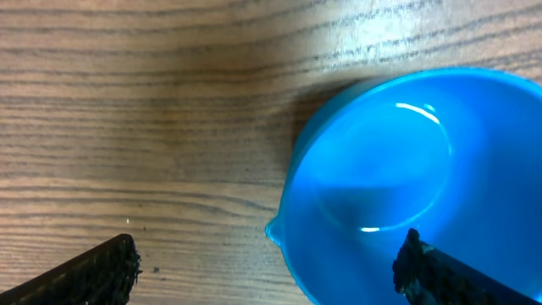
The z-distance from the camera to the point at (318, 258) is 10.1 cm.
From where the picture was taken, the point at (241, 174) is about 12.9 cm away.
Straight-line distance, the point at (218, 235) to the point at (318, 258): 5.9 cm.
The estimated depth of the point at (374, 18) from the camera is 10.5 cm.
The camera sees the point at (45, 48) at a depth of 11.8 cm.
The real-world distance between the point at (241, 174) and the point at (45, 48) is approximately 10.1 cm.
